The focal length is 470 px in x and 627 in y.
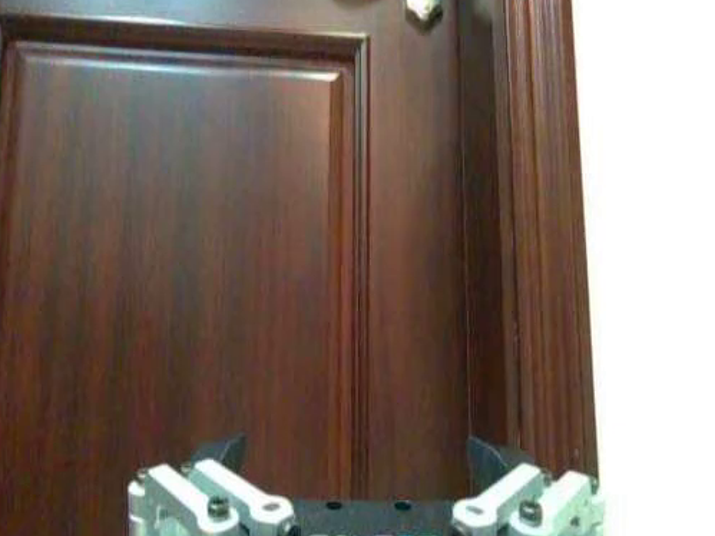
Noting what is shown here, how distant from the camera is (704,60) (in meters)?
0.524

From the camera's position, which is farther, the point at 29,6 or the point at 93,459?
the point at 29,6

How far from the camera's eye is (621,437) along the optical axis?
1.457ft

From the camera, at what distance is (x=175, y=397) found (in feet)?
1.619

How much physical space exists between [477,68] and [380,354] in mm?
272

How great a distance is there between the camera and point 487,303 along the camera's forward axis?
488 mm

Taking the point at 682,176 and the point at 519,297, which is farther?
the point at 682,176

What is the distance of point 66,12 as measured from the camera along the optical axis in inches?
20.99

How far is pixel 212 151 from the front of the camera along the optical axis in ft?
1.761

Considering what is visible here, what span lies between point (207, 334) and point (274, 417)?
102mm

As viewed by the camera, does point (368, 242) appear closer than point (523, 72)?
No

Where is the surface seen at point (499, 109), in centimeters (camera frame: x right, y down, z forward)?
(14.2, -12.0, 48.3)

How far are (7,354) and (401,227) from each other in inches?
17.44

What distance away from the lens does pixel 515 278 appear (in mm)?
456

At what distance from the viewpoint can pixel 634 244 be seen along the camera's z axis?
0.478 m

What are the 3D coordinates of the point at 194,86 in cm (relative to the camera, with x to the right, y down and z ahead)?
(-19.3, -16.0, 54.5)

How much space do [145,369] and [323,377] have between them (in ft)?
0.636

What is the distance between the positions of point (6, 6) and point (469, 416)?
633 millimetres

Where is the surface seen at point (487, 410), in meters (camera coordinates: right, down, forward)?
(0.133, 0.109, 0.479)

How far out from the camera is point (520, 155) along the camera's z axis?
0.467 meters

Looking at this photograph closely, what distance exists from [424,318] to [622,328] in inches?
7.71
